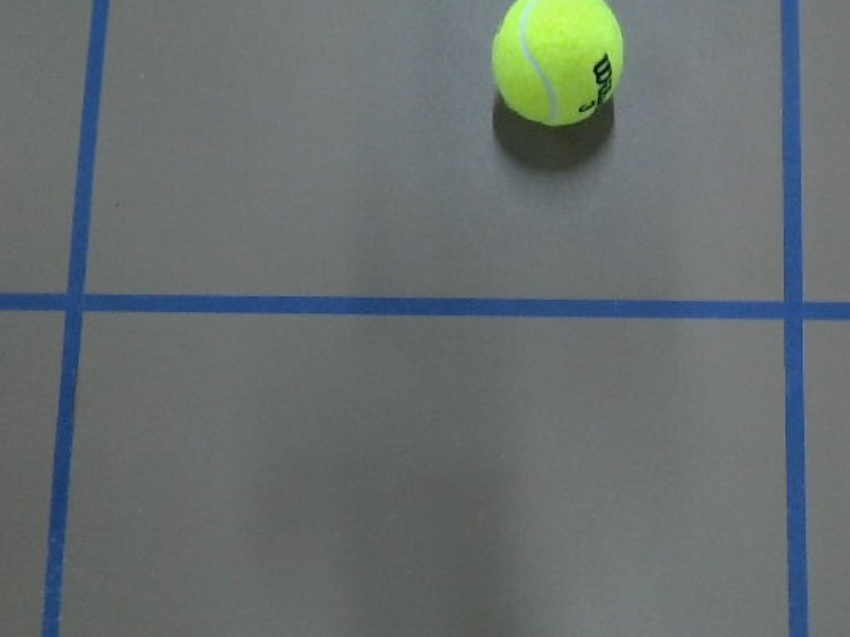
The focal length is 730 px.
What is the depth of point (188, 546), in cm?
40.0
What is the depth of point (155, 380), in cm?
40.9
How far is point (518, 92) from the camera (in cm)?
36.9
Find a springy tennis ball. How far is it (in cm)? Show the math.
Position in the image: (559, 41)
Edges: (492, 59), (623, 59)
Size in pixels = 623 - 492 = 131 px
True size ~ 6.6 cm
Distance = focal length * true size / size in pixels = 730 * 6.6 / 131 = 36.8 cm
